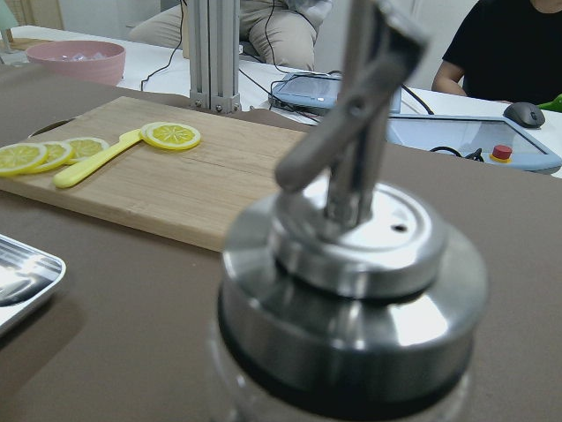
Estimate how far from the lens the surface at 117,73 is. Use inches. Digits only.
34.8

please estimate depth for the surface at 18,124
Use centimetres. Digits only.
50.7

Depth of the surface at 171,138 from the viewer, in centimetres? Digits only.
44.8

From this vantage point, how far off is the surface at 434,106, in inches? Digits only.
39.9

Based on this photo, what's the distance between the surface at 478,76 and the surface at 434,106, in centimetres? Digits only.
49.8

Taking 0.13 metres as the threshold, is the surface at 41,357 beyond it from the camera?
Yes

